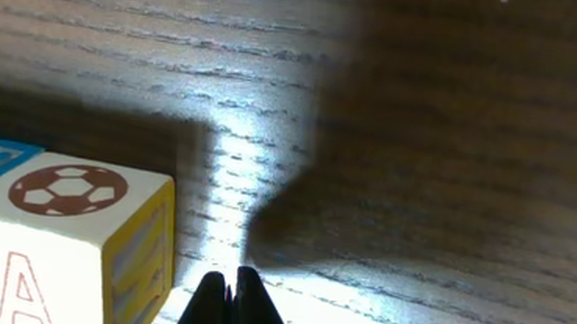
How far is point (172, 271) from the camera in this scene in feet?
0.359

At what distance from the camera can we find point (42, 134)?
0.347ft

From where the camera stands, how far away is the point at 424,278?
0.100m

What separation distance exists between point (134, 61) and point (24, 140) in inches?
1.38

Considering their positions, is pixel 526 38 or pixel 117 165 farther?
pixel 117 165

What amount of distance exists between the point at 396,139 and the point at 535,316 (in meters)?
0.041

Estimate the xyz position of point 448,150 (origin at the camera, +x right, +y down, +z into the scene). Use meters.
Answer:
(0.027, -0.002, 0.091)

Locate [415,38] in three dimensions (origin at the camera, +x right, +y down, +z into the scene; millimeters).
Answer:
(21, -21, 85)

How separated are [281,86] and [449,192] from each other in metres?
0.035

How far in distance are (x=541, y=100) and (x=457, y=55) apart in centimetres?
1.5

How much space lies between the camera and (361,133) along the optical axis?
0.093 metres

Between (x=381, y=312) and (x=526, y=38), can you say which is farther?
(x=381, y=312)

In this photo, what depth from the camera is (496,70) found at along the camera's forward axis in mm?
85

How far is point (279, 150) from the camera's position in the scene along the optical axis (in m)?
0.097

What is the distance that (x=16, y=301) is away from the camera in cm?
8.5

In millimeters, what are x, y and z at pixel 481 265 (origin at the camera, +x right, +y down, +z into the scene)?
(34, 18, 97)

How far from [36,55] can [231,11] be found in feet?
0.145

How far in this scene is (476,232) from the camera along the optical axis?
0.095m

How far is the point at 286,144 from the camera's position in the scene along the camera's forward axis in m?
0.096

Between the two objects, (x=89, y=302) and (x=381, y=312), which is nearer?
(x=89, y=302)
